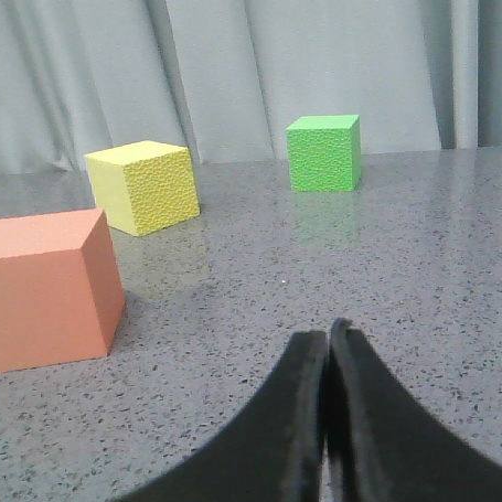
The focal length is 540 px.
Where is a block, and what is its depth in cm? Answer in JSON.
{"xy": [46, 286], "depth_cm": 26.0}
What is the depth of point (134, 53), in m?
0.585
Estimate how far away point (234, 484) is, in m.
0.061
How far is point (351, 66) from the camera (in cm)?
60.3
